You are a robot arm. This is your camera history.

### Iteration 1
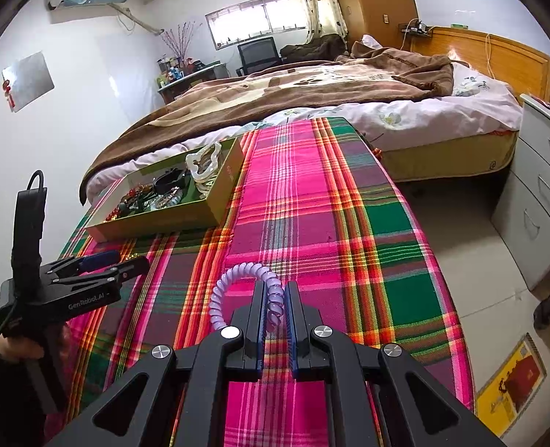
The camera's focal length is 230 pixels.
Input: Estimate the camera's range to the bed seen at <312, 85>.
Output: 825 mm
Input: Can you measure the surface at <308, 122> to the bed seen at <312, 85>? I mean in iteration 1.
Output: 618 mm

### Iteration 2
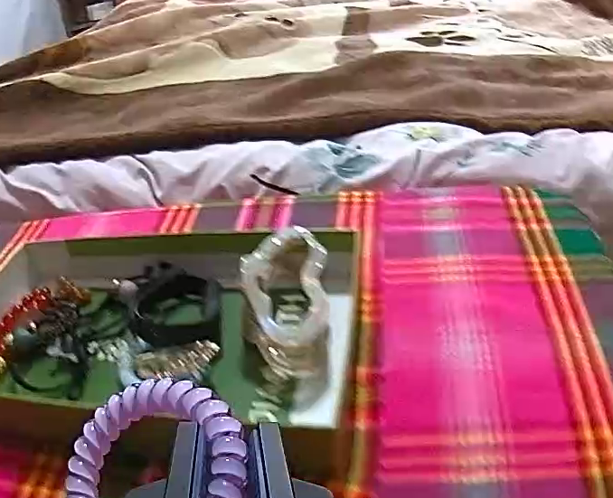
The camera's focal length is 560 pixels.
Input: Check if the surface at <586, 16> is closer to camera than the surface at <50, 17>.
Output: Yes
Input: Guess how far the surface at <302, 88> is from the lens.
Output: 798 mm
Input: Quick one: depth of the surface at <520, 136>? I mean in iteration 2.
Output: 615 mm
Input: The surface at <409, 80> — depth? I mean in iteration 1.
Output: 698 mm

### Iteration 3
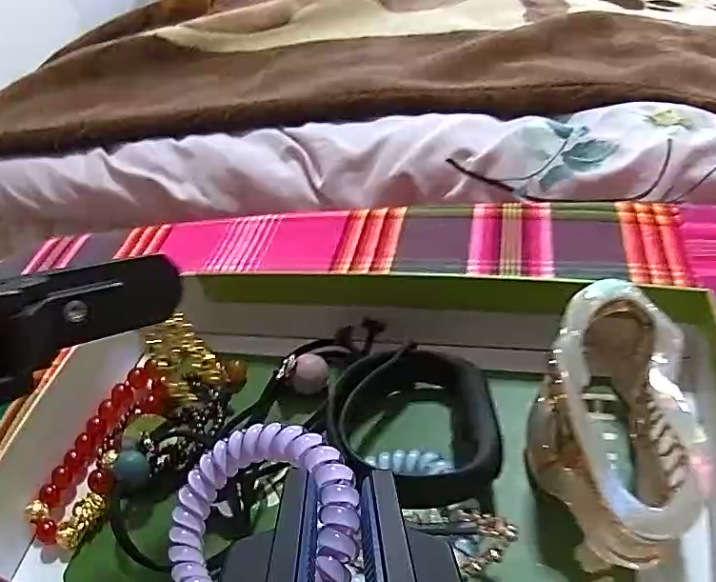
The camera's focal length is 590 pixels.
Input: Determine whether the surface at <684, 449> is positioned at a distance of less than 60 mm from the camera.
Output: No
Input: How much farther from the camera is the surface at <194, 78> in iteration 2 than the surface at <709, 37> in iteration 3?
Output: 274 mm

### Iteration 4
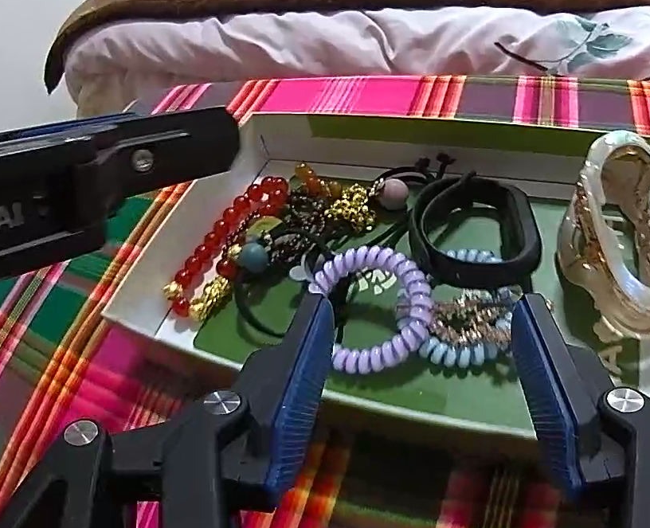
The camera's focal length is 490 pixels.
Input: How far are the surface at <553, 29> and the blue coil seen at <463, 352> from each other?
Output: 399 mm
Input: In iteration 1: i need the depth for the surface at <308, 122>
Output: 374 mm
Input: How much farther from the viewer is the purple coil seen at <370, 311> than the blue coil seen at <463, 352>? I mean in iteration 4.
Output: 33 mm
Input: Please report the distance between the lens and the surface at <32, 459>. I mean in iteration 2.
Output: 247 mm
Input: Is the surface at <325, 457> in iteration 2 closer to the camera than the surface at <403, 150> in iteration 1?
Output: Yes
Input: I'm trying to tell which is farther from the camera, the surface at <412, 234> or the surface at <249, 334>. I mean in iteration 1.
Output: The surface at <412, 234>
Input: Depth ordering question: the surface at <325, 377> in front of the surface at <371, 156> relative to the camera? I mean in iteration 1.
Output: Yes
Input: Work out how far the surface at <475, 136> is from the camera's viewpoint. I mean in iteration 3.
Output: 475 mm
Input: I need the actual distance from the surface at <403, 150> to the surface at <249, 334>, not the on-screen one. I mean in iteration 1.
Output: 640 mm
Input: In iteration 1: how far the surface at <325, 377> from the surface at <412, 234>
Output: 144 mm
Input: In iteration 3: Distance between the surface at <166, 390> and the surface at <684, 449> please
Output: 182 mm
